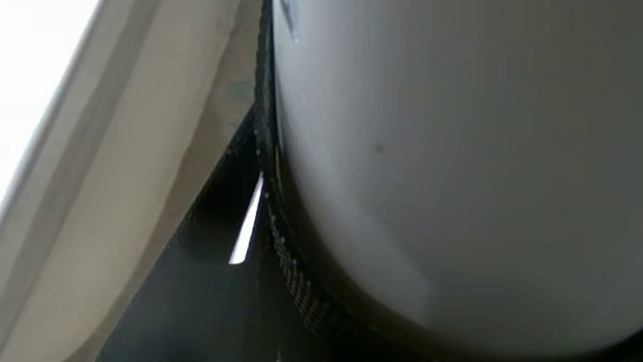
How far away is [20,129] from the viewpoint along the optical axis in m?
0.206

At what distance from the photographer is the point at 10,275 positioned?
9.16 inches

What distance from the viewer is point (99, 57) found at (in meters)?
0.234

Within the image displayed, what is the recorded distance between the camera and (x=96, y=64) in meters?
0.233

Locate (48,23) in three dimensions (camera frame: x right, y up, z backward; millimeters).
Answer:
(-93, 54, -205)

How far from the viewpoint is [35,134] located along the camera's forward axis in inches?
8.55

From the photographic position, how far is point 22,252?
236mm

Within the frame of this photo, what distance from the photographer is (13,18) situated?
0.204 metres

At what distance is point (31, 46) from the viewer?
0.205 metres

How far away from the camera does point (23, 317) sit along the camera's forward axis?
26.8 centimetres
